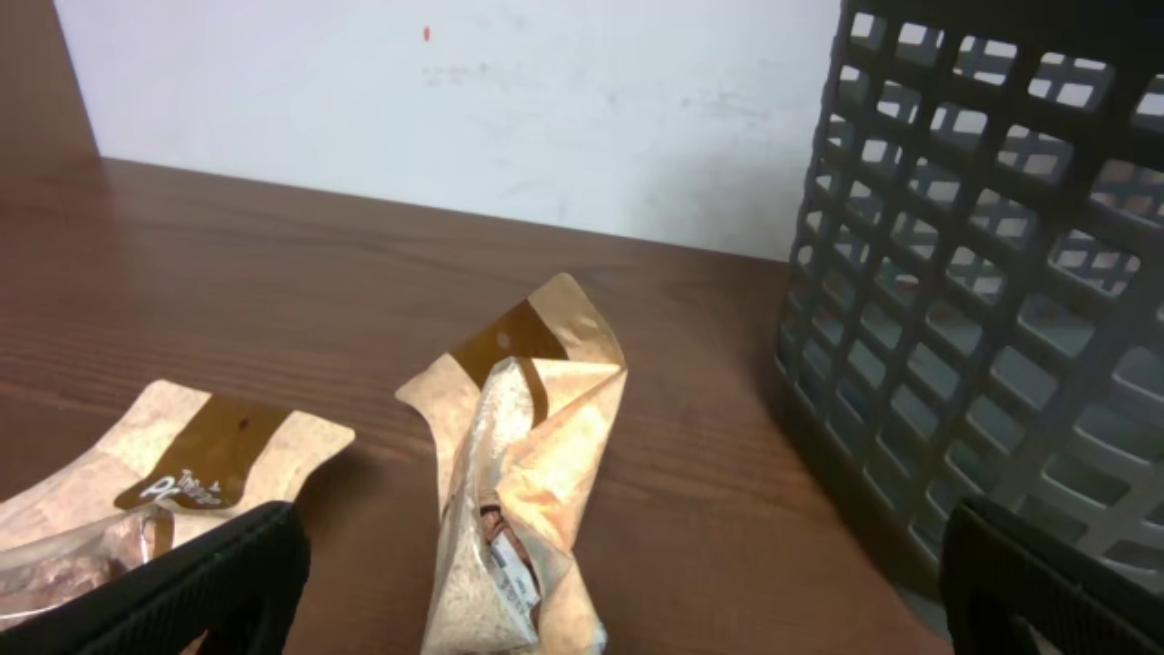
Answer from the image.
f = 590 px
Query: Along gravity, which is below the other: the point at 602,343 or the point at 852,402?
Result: The point at 852,402
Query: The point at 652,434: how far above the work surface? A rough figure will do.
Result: 0 cm
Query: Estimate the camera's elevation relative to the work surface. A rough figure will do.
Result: 24 cm
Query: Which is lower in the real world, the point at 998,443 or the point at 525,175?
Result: The point at 525,175
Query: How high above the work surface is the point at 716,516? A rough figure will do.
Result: 0 cm
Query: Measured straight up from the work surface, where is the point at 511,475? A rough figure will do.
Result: 5 cm
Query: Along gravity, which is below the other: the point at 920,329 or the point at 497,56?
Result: The point at 920,329
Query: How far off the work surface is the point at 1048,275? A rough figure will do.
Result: 18 cm
